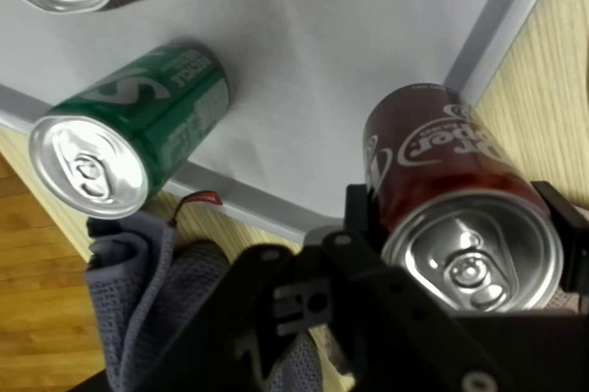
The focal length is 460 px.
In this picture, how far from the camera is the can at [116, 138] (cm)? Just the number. 19.3
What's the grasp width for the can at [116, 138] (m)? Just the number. 0.052
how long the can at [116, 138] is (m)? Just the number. 0.110
